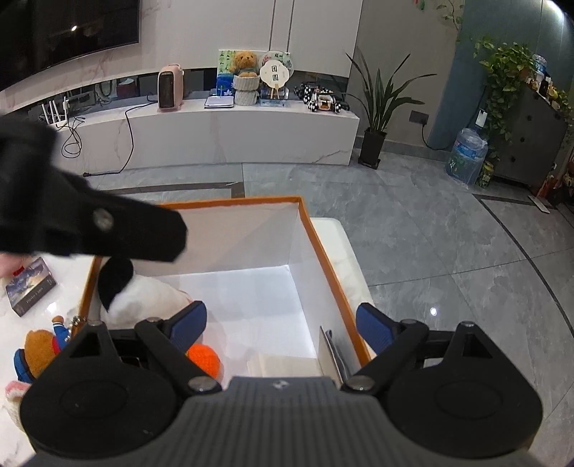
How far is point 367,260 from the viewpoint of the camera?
97.7cm

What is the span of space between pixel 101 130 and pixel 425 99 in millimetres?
2058

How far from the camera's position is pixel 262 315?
311 mm

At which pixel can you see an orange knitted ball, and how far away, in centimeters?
(203, 357), 23.0 centimeters

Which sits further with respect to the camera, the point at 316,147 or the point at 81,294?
the point at 316,147

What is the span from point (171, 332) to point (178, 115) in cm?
133.3

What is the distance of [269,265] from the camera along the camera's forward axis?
0.363 m

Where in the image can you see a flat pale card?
[332, 350]

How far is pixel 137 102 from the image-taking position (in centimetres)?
130.7

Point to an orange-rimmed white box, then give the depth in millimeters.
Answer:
(275, 299), 329 millimeters

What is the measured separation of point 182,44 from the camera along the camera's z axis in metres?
1.091

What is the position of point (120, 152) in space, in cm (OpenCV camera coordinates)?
(-87.3, -48.2, 120.7)

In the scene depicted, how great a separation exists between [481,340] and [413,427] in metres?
0.050

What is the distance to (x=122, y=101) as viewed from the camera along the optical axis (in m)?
1.291

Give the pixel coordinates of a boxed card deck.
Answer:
[31,291]

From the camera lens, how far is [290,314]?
31.6cm

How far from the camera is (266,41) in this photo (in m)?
1.170

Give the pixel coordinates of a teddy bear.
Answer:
(39,350)

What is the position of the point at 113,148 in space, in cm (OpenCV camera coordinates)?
(-90.7, -50.2, 118.0)

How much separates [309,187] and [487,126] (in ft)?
4.956

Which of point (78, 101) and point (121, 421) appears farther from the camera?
point (78, 101)

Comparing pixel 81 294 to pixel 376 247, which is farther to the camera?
pixel 376 247
